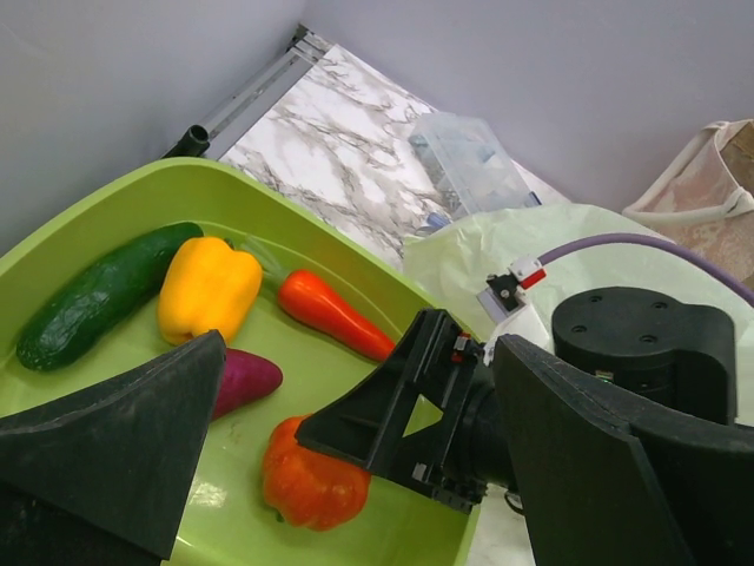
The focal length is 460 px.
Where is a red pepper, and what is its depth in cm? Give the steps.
Pixel: (308, 297)
Endpoints: (301, 321), (327, 283)
Span in the image = √((327 − 301)² + (321 − 283)²) = 46 px
True span ≈ 4.2 cm
Distance from the camera = focal length × true span ÷ span in the image = 460 × 4.2 ÷ 46 = 42.0 cm
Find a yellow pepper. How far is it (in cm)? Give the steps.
Pixel: (213, 282)
Endpoints: (166, 276), (244, 315)
Span in the image = √((244 − 166)² + (315 − 276)²) = 87 px
True span ≈ 6.4 cm
Distance from the camera = focal length × true span ÷ span in the image = 460 × 6.4 ÷ 87 = 33.8 cm
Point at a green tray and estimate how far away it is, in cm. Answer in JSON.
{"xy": [229, 530], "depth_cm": 32.8}
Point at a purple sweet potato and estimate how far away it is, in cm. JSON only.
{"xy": [252, 376], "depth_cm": 35.6}
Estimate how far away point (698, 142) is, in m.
0.60
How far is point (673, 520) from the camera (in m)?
0.06
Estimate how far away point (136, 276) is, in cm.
35.5
